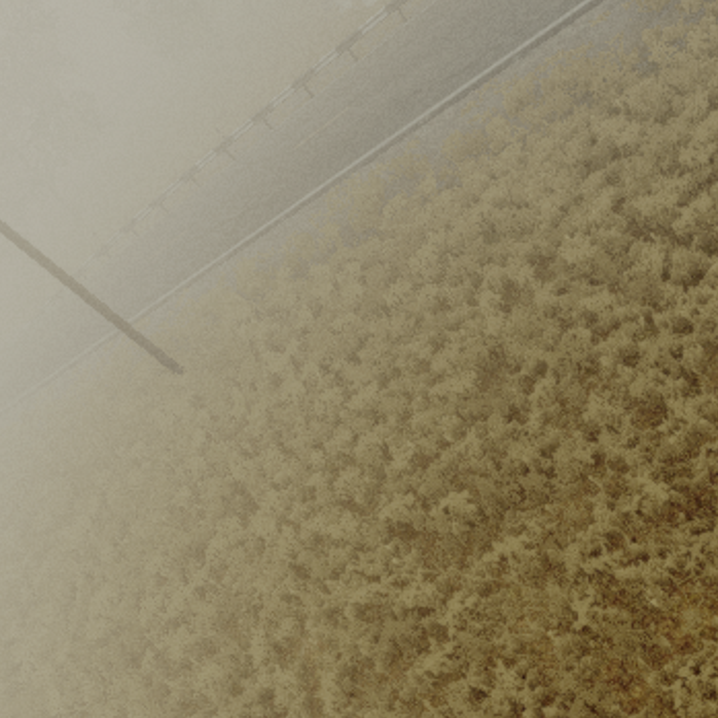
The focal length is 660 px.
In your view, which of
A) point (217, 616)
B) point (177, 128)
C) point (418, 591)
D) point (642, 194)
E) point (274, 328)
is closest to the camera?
point (418, 591)

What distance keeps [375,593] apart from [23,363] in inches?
986

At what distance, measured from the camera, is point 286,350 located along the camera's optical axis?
49.2 ft

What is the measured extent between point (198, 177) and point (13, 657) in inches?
825

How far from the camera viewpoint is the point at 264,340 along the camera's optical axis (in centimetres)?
1638

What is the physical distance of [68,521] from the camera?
16694 mm

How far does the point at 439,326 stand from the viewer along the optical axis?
12.1 m

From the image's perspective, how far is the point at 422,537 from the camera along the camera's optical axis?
984 centimetres

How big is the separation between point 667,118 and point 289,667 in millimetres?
11411

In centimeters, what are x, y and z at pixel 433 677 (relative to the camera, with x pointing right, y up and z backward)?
(96, -416, -815)

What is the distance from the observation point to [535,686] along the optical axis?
7.39 meters

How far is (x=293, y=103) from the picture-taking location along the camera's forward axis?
2769 centimetres

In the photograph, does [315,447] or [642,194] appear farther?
[315,447]

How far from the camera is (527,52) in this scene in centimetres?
1751

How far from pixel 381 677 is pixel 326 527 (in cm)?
287

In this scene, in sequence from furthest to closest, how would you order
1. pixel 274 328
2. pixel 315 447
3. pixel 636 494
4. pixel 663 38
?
pixel 274 328
pixel 663 38
pixel 315 447
pixel 636 494

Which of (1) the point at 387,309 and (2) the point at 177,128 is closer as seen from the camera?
(1) the point at 387,309

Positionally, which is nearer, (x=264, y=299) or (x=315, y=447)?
(x=315, y=447)

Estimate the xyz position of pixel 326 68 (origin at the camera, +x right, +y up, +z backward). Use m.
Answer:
(-1.47, 10.97, -27.68)

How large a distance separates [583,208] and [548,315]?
231cm

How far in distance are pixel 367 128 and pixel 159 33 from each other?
90.4 ft

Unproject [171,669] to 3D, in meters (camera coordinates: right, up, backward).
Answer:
(-3.45, -5.71, -11.10)
